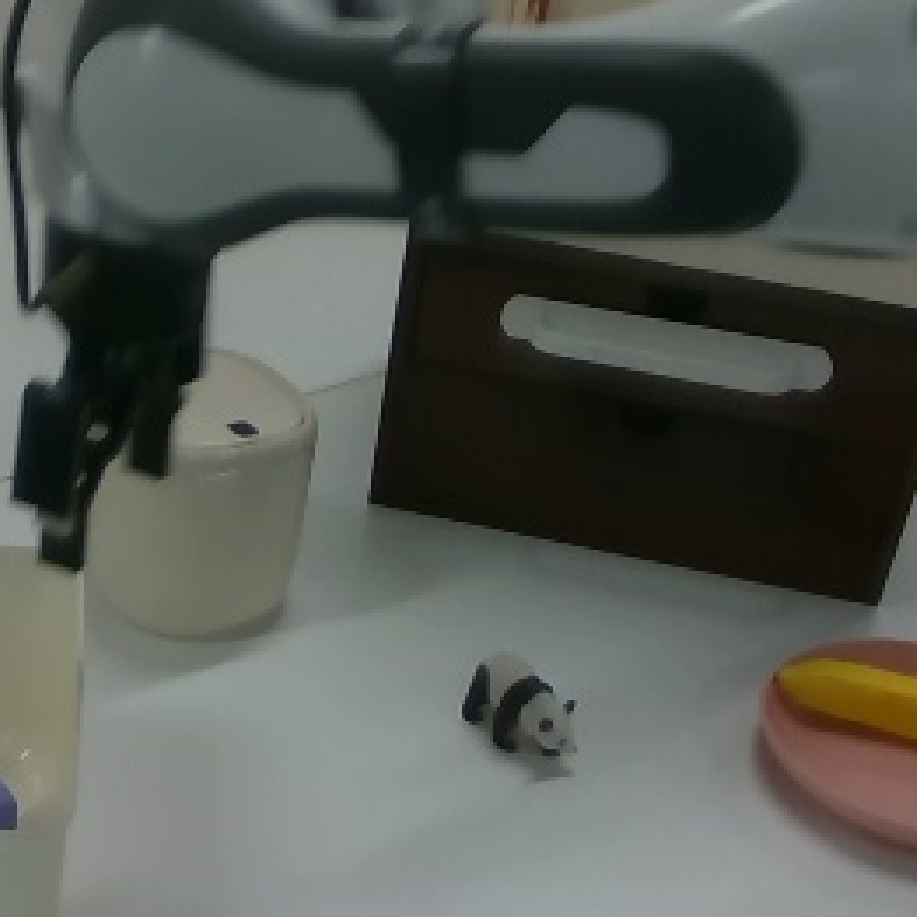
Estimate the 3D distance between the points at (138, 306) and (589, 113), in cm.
28.7
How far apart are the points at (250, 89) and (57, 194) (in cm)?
19.1
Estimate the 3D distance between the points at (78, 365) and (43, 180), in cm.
8.4
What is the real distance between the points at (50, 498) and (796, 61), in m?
0.395
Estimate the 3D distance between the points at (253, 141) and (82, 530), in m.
0.287
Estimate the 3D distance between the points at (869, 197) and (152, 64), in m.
0.233
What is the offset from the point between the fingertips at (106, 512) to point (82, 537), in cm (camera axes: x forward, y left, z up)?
-5.2, 0.8, -1.3
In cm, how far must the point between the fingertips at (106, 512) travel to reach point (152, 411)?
5.4
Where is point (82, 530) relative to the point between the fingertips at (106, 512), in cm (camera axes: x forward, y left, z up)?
-5.4, 0.8, -1.0
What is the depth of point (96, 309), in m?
0.898
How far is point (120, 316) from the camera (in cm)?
89.8
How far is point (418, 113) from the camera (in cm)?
67.4
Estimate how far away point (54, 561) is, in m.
0.962
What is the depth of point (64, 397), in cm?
89.4
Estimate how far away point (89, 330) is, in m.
0.905
